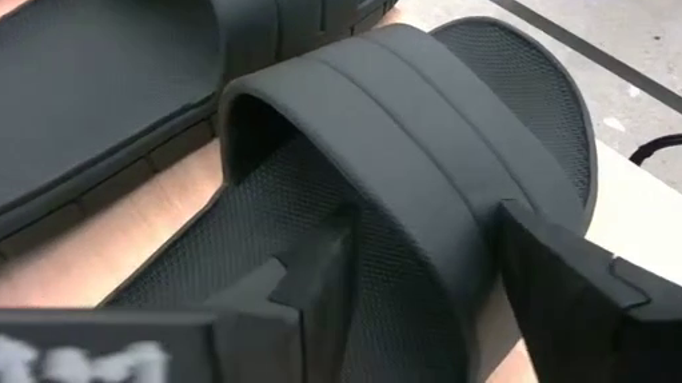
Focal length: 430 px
Q1. Quick check: is the textured footbed at pixel (405, 344) more than 53 millimeters away from the fingertips on the gripper, as the crow flies?
1) No
2) Yes
A1. 1) No

Q2. Does the matte black slide at pixel (390, 127) fall outside a 10 millimeters band around the gripper's pointing axis? (Note: this means strictly more than that distance away.)
1) Yes
2) No
A2. 1) Yes

